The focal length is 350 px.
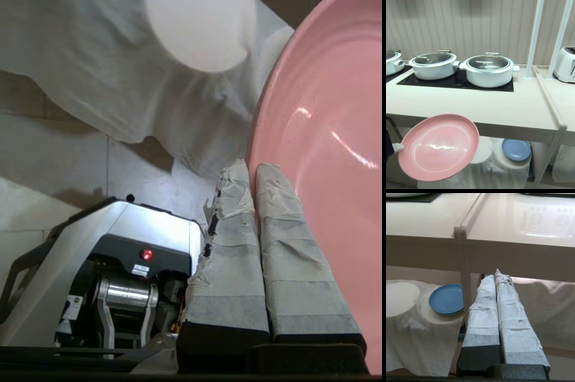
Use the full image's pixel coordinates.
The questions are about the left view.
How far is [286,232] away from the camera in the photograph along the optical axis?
10.1cm

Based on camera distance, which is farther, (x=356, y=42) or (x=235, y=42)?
(x=235, y=42)

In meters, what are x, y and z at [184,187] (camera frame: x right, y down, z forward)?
(-0.020, -0.012, 1.203)

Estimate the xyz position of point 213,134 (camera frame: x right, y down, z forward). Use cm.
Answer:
(5.9, -14.2, 86.0)

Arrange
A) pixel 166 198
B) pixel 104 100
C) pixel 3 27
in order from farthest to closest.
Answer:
pixel 166 198 > pixel 104 100 > pixel 3 27

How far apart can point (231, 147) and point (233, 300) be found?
0.831m

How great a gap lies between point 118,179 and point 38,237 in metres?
0.286

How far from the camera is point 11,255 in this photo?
1.022 metres

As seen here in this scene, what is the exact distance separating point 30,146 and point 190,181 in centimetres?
49.7

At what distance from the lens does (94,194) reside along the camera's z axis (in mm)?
1096

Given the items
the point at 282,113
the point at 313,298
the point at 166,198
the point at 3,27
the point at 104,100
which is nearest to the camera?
the point at 313,298

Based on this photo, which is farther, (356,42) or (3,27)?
(3,27)

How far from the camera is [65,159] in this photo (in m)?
1.059

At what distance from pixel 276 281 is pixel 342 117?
117 millimetres

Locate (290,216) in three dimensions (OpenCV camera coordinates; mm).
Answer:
(32, 8, 107)

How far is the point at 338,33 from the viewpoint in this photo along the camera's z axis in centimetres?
15.8

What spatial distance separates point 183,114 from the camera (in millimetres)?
817

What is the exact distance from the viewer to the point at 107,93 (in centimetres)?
75.4

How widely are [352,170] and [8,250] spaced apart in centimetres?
105.2

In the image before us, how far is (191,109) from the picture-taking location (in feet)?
2.607

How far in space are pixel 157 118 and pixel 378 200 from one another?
735mm

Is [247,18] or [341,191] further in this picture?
[247,18]

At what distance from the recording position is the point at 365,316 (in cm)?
17.3
